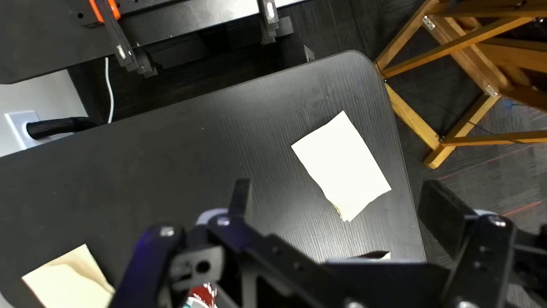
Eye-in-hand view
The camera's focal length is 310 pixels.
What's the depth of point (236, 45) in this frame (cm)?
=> 132.1 cm
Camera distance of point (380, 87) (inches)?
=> 20.4 in
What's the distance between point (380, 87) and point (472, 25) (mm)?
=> 996 mm
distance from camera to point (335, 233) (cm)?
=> 56.0 cm
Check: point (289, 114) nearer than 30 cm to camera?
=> no
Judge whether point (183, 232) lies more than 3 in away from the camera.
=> yes
